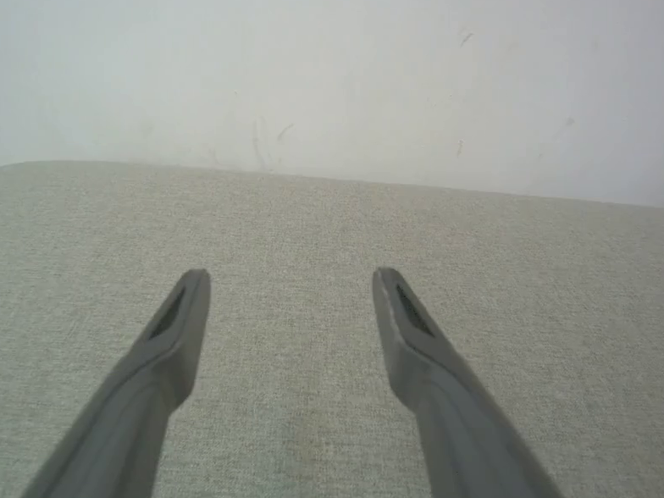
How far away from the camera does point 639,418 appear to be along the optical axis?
208 millimetres

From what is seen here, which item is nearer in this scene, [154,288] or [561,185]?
[154,288]

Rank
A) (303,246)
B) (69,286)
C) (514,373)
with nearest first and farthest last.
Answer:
(514,373) < (69,286) < (303,246)

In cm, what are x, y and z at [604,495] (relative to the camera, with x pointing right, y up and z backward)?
(11.2, -10.1, -17.9)

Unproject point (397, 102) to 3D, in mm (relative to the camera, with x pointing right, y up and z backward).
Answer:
(81, 184, -517)

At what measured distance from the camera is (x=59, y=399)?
18.7 cm

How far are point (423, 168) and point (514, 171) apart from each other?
0.408ft

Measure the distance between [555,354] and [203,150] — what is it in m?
0.481

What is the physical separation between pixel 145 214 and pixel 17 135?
0.388m

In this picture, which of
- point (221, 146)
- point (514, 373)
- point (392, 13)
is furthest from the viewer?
point (221, 146)

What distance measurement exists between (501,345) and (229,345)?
0.147 m

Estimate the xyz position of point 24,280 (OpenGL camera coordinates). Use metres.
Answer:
(-0.194, -0.021, -0.250)

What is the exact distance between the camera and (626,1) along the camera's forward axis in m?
0.443

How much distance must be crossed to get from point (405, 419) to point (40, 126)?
60.5cm

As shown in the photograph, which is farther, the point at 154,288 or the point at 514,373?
the point at 154,288

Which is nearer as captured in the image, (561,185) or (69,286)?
(69,286)

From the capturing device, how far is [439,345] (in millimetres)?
81

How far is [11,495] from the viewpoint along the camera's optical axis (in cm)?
15.5

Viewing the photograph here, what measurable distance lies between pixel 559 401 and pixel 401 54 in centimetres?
40.6

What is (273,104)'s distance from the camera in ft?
1.704

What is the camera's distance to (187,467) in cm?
17.0

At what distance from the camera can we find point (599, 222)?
378 mm

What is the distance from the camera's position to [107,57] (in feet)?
1.575
